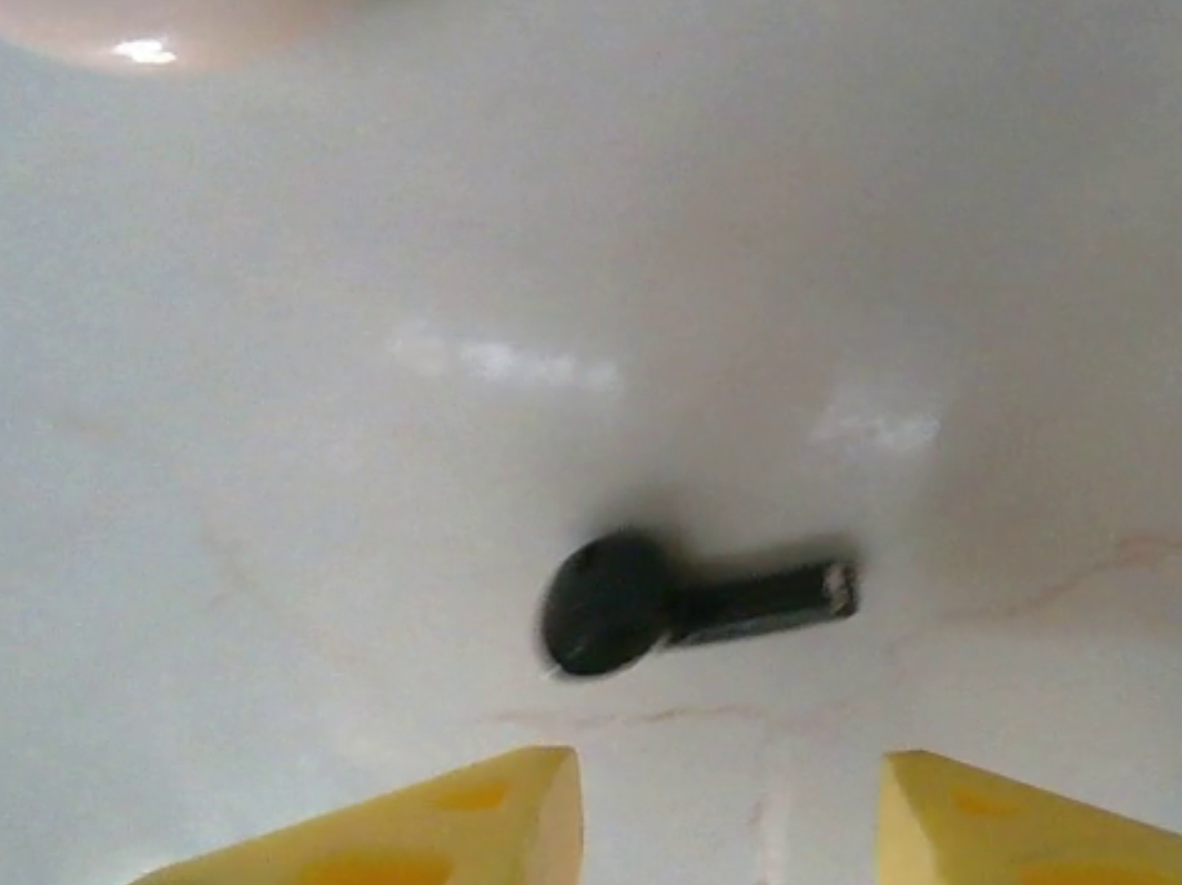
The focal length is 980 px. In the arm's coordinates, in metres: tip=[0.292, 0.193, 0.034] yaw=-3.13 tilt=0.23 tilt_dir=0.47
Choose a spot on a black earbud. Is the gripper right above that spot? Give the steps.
Black earbud: at (617, 604)
Spot straight below the gripper: (768, 640)
Offset right in the picture: about -0.014 m
Offset up in the picture: about 0.012 m
Picture right, in the arm's axes = (cos(yaw), sin(yaw)) = (cos(-3.13), sin(-3.13)) = (-1.000, -0.012)
Picture up, in the arm's axes = (-sin(yaw), cos(yaw)) = (0.012, -1.000)
Move = offset right * picture right + offset up * picture up = -0.014 * (-1.000, -0.012) + 0.012 * (0.012, -1.000) = (0.014, -0.012) m
New position = tip + move = (0.292, 0.193) + (0.014, -0.012) = (0.306, 0.181) m
Distance to move = sqrt(0.014^2 + (-0.012)^2) = 0.018 m
Lined up (within 0.02 m)? 0.018 < 0.02, so yes
